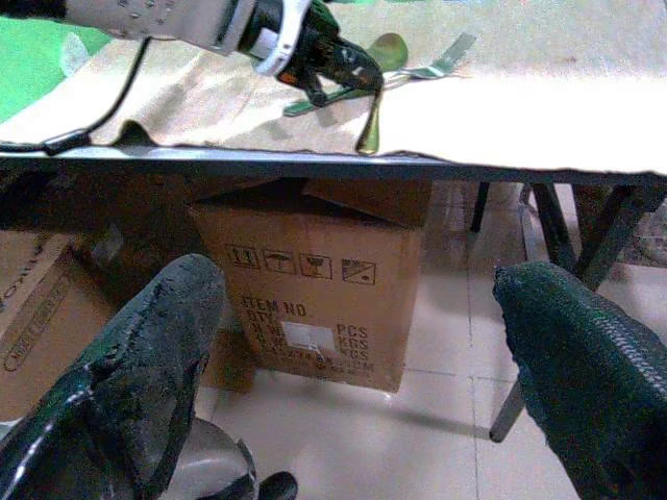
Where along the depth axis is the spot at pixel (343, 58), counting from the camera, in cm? approximately 31.4 centimeters
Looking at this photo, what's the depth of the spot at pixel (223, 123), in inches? approximately 14.2 inches
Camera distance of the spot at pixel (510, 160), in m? approximately 0.298 meters
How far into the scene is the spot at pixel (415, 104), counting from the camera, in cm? approximately 35.5 centimeters
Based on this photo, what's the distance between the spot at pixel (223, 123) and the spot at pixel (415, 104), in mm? approximately 164 millimeters
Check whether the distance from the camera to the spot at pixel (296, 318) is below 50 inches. yes
